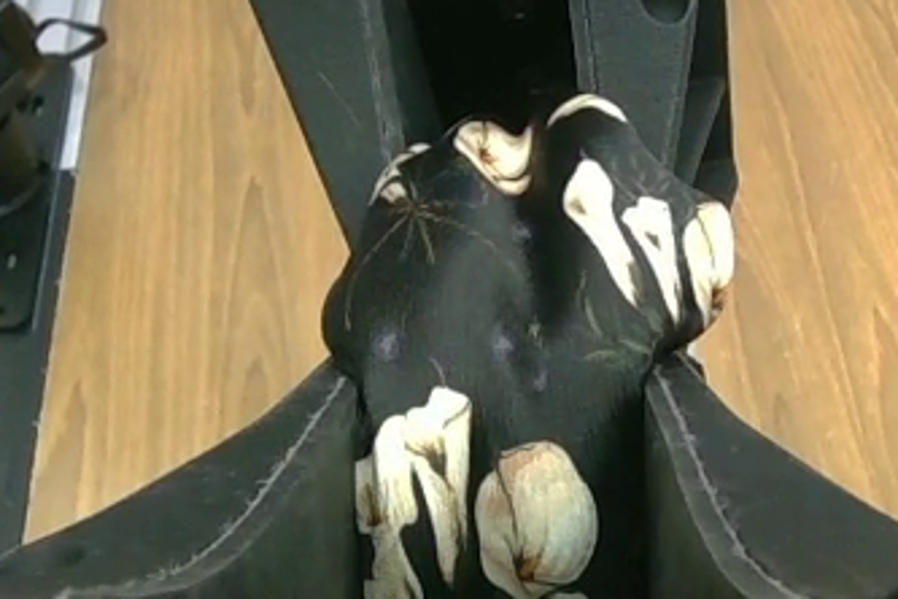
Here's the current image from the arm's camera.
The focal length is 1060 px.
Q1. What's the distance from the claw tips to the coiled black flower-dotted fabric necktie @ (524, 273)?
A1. The separation between the fingertips and the coiled black flower-dotted fabric necktie @ (524, 273) measures 2.2 cm.

